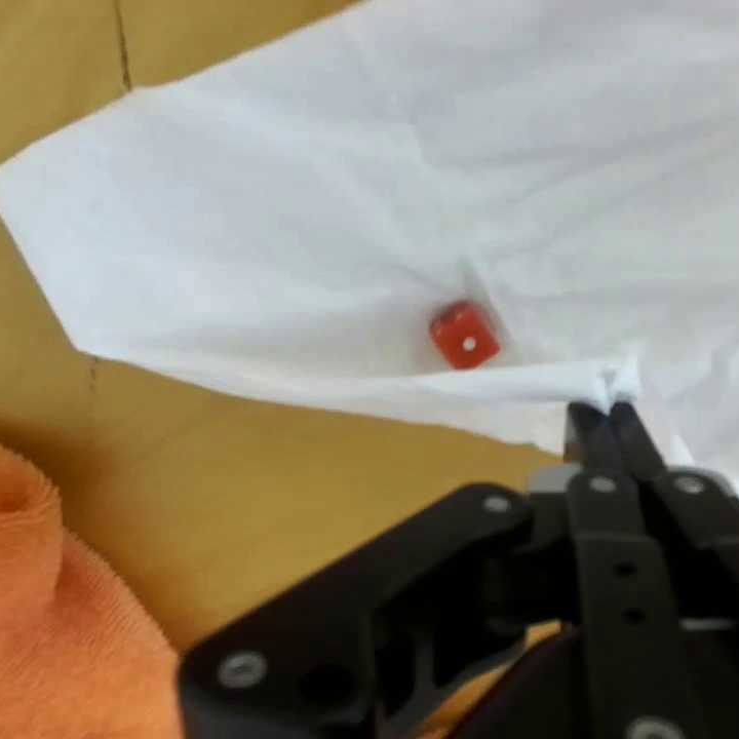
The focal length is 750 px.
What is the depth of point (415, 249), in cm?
21.6
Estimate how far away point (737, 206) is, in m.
0.220
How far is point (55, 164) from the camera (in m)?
0.202
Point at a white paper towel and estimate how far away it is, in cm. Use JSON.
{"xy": [522, 155], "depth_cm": 21.1}
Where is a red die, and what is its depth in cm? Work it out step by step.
Position in the image: (463, 337)
Edge pixels: (438, 349), (487, 323)
Apparent size = √((487 − 438)² + (349 − 323)²) = 55 px
Real size ≈ 1.6 cm
Depth = focal length × real size ÷ apparent size = 750 × 1.6 ÷ 55 = 21.8 cm
